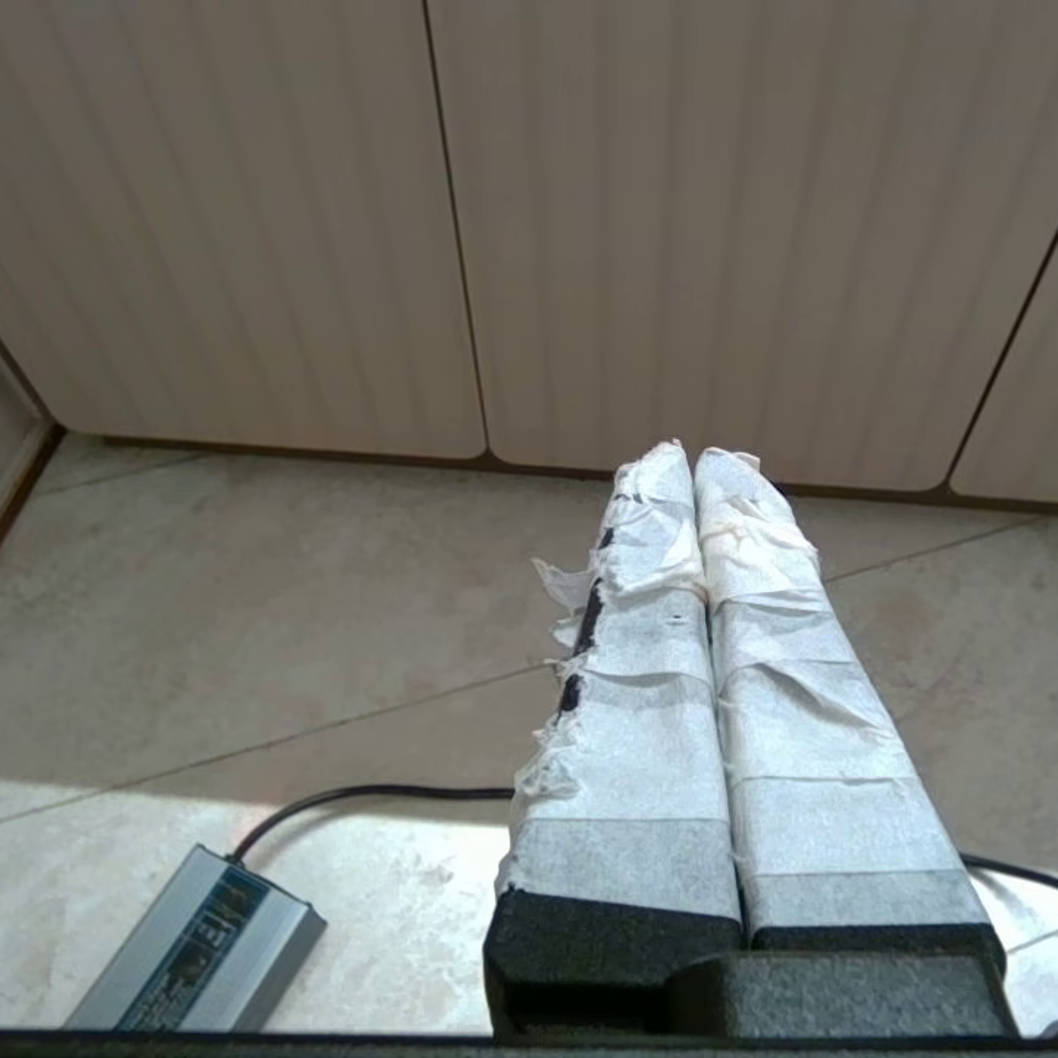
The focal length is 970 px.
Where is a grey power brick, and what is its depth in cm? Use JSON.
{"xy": [199, 947], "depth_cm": 64.8}
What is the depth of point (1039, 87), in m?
0.576
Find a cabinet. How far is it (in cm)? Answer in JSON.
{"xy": [728, 221], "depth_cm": 67.2}
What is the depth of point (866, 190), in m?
0.643
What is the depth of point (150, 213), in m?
0.701
